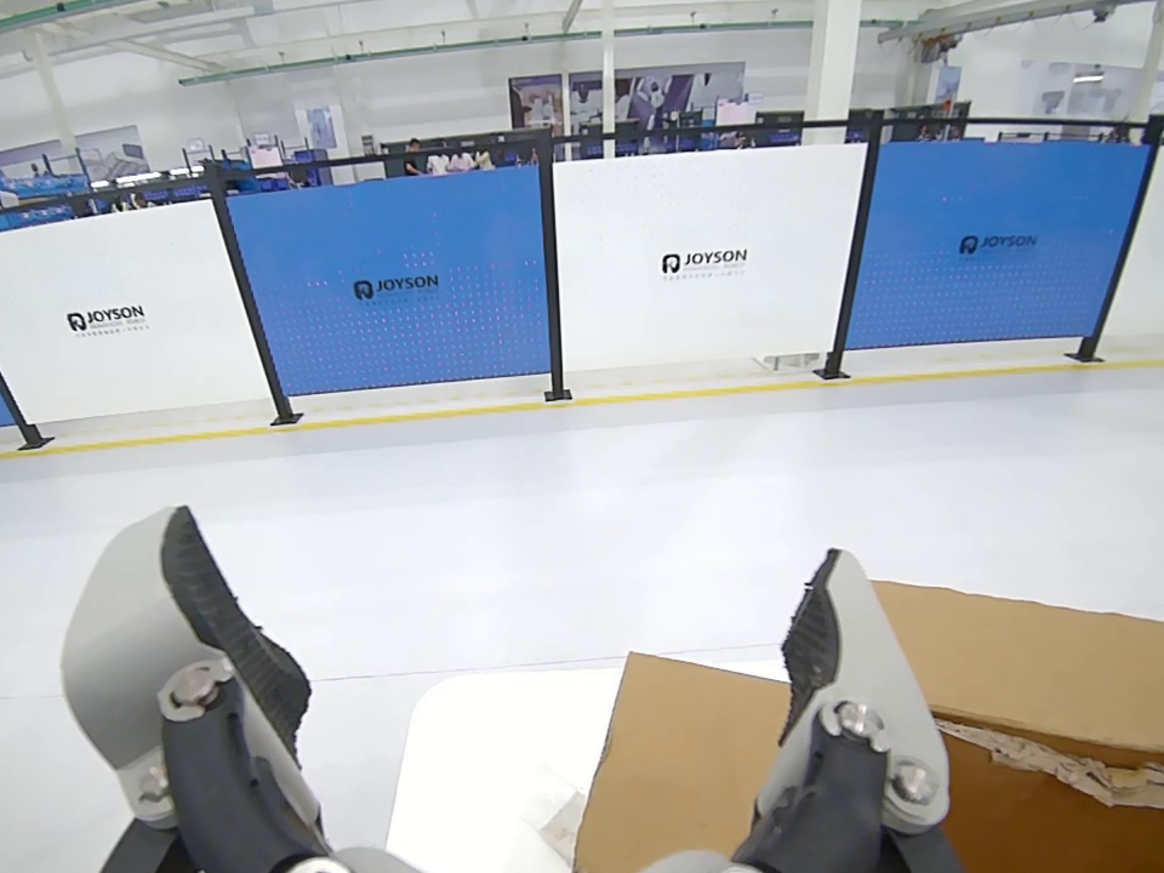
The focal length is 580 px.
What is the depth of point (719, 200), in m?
2.49
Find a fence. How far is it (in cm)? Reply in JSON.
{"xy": [730, 243], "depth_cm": 258.4}
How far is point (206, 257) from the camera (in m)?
2.52
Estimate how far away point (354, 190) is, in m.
2.44
